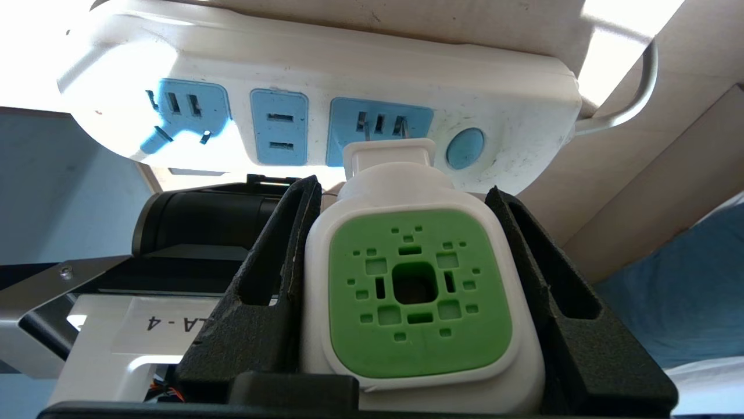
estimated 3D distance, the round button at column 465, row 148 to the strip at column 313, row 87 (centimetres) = 7.7
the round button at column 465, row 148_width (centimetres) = 2.3
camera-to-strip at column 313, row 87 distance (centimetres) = 15.3
